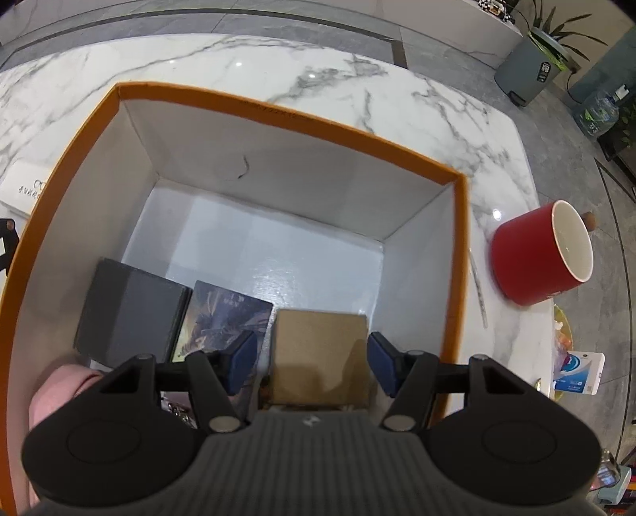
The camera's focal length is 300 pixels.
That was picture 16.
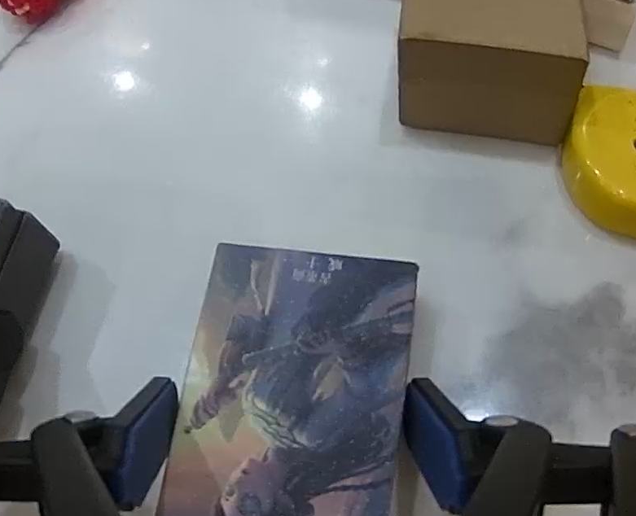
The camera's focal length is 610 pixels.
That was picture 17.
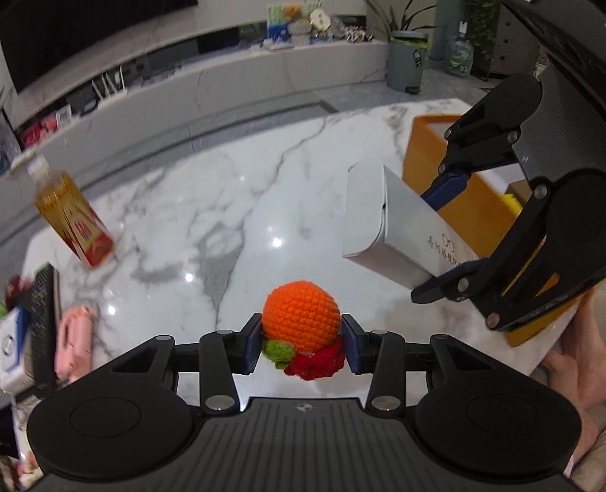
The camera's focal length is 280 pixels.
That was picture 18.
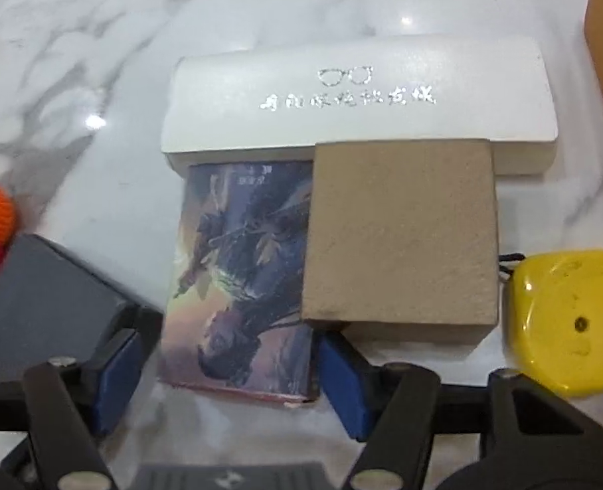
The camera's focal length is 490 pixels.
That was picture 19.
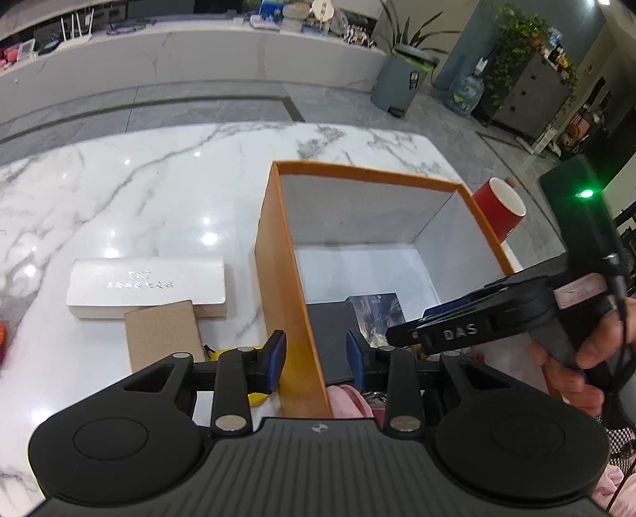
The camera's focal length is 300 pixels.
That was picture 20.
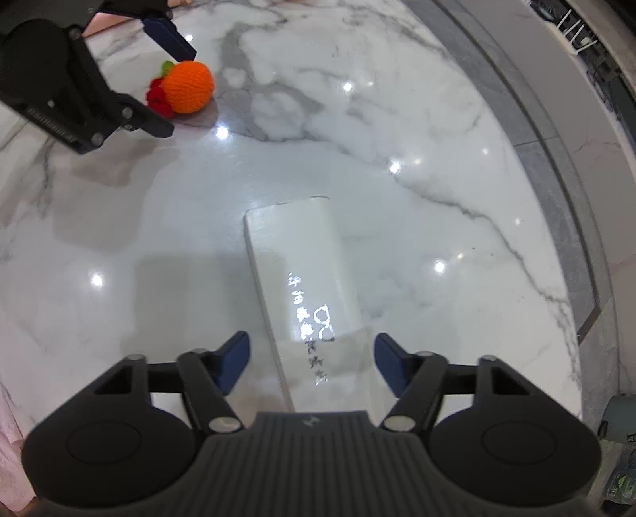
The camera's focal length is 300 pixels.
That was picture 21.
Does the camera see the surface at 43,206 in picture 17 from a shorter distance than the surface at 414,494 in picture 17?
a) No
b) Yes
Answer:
a
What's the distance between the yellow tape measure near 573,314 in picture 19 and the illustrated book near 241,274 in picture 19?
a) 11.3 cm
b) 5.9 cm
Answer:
a
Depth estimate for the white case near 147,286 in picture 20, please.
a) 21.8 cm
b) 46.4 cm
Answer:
a
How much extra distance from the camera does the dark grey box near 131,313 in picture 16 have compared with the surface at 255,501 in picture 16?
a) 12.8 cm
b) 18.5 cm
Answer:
a
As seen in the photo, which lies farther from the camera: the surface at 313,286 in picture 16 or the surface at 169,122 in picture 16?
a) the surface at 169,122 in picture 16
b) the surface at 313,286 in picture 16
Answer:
b
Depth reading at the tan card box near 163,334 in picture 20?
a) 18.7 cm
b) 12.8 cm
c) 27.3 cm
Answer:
a
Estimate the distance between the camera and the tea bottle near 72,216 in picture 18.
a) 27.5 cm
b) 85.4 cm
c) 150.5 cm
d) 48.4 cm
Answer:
a
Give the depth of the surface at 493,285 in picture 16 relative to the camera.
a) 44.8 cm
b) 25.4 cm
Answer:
b
